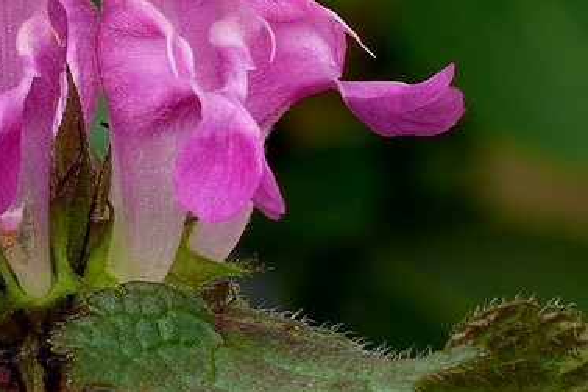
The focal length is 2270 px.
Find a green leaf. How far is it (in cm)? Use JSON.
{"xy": [234, 364], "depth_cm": 9.9}
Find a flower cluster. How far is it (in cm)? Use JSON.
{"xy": [8, 50], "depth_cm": 10.6}
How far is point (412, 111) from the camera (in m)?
0.107
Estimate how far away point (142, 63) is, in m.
0.105
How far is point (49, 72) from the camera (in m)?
0.104
